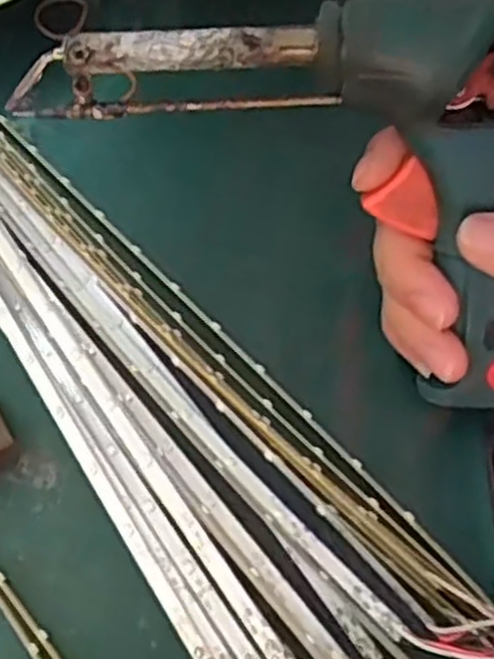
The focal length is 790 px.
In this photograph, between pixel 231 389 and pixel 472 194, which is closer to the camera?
pixel 472 194

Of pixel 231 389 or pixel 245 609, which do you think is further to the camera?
pixel 231 389

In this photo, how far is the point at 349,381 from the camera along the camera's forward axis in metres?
0.33

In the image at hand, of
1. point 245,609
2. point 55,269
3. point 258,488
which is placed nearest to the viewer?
point 245,609

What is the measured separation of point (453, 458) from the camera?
0.32 meters

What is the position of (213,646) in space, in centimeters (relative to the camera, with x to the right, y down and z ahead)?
(-1.2, 10.3, 27.4)

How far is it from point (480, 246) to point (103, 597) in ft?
0.58

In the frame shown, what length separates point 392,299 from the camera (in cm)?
29.1

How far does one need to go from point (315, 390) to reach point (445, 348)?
0.06 meters

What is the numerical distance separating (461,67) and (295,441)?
14.2 cm

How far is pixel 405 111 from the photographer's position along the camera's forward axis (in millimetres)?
253

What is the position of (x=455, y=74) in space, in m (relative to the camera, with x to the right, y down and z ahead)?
(0.063, -0.079, 0.246)

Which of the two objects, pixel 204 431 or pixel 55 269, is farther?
pixel 55 269

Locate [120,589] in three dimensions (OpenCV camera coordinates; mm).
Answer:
(-47, 92, 291)

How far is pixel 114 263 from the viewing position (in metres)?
0.33

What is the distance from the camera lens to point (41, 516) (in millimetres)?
298

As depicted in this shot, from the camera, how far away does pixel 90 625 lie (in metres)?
0.28

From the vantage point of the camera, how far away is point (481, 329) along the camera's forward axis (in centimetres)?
28.8

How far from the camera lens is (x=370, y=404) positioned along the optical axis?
1.069ft

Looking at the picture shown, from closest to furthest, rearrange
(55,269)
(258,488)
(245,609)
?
(245,609) → (258,488) → (55,269)

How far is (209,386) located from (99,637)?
0.10 meters

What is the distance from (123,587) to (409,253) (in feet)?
0.51

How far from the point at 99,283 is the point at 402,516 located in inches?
5.82
